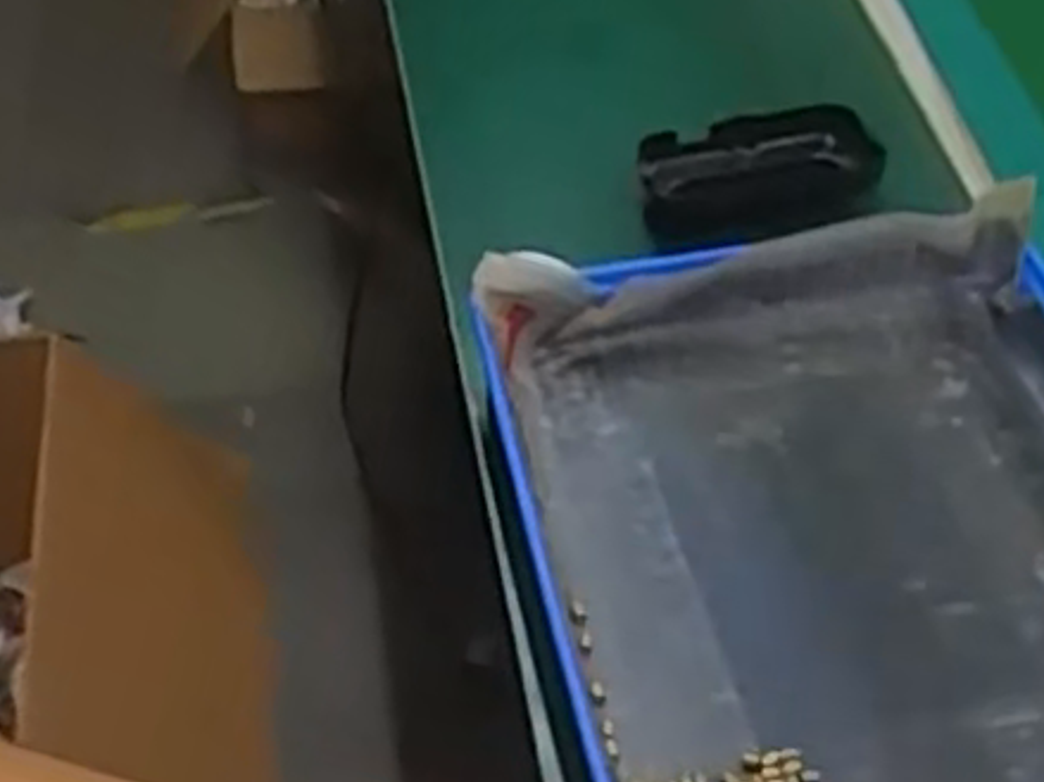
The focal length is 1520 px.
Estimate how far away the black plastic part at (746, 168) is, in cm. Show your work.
Edge pixels: (639, 199), (884, 149)
True size ≈ 11.3 cm
Size in the image = √((884 - 639)² + (199 - 149)²) = 250 px
Distance = focal length × true size / size in the image = 1520 × 11.3 / 250 = 68.7 cm
